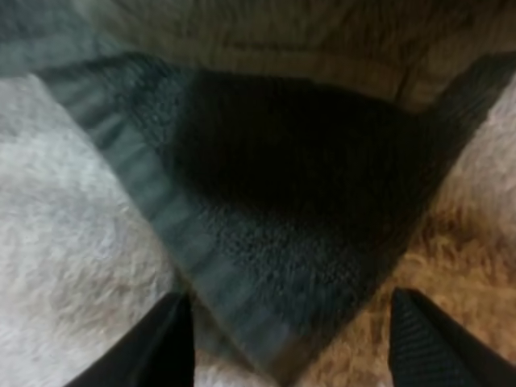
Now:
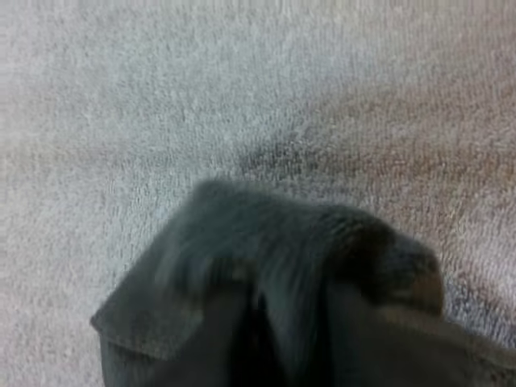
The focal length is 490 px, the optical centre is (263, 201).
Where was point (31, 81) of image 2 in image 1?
out of view
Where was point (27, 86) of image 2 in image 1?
out of view
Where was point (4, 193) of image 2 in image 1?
out of view
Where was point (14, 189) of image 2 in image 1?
out of view
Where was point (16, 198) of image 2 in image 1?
out of view
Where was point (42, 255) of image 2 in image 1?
out of view
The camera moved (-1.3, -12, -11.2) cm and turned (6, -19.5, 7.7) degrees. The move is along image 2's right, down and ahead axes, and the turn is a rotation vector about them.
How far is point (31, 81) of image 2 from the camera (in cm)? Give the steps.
In image 1: out of view, so can't triangulate
Depth ≈ 31.7 cm
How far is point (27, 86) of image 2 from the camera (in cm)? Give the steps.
In image 1: out of view, so can't triangulate
Depth ≈ 31.8 cm
